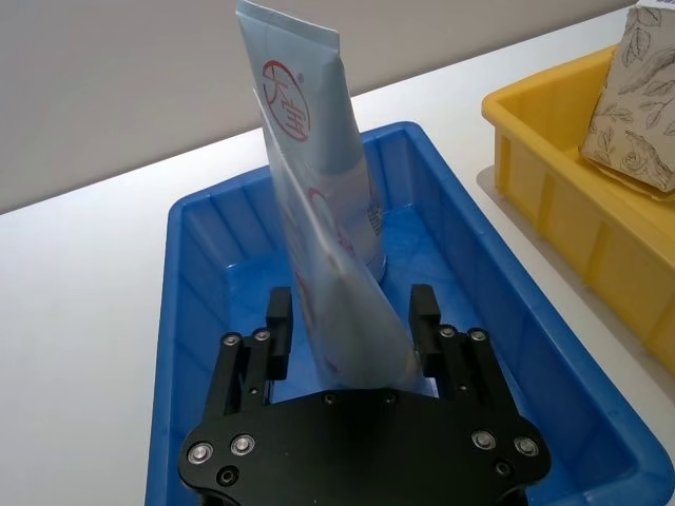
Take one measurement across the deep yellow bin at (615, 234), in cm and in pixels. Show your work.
Actual size: about 18.8 cm
Opposite edges: (537, 74), (645, 345)
Apparent size = sqrt((645 - 537)^2 + (345 - 74)^2) = 292 px
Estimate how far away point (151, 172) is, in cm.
43.2
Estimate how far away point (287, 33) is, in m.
0.17
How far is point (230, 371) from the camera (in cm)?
13.8
